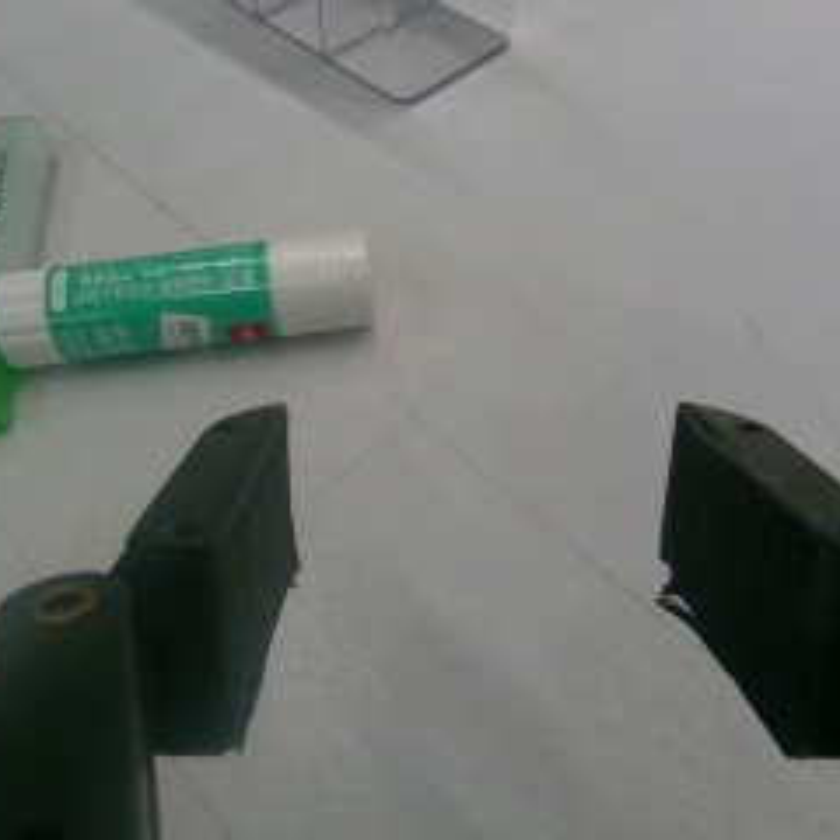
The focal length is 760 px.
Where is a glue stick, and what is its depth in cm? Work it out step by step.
Pixel: (281, 288)
Edge pixels: (174, 252), (187, 349)
Apparent size = √((187 − 174)² + (349 − 252)²) = 98 px
True size ≈ 2.5 cm
Depth = focal length × true size ÷ apparent size = 760 × 2.5 ÷ 98 = 19.4 cm
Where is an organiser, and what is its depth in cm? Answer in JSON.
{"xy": [404, 43], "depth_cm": 28.7}
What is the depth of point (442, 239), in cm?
23.1
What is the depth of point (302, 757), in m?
0.15
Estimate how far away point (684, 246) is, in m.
0.23
